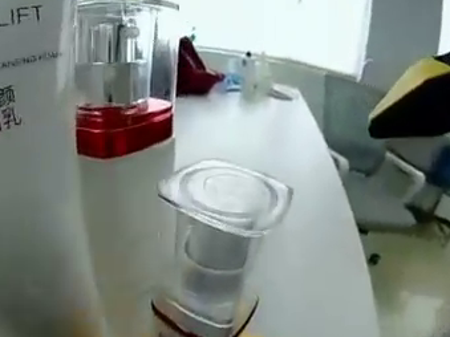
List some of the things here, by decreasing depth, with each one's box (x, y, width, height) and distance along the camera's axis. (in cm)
- gray office chair: [321, 74, 105, 160]; 126.1 cm
- clear plastic bottle: [240, 52, 18, 48]; 93.9 cm

